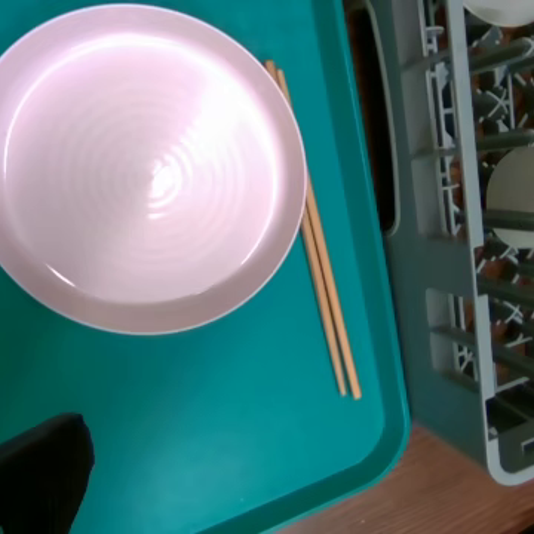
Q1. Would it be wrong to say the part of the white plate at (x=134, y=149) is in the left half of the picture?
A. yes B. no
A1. B. no

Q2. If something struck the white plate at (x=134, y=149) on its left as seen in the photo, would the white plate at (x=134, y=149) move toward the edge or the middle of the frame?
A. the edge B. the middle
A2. B. the middle

